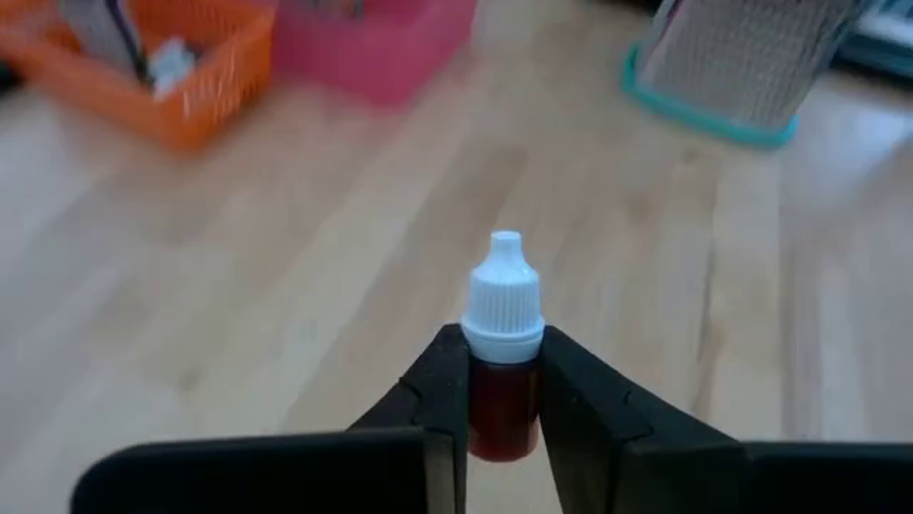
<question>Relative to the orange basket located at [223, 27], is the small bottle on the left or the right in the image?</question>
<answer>right</answer>
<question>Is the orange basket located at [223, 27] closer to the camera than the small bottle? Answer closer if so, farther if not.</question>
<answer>farther</answer>
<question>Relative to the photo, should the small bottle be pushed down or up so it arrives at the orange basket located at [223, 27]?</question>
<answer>up</answer>
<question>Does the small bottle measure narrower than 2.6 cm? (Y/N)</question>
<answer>Y</answer>
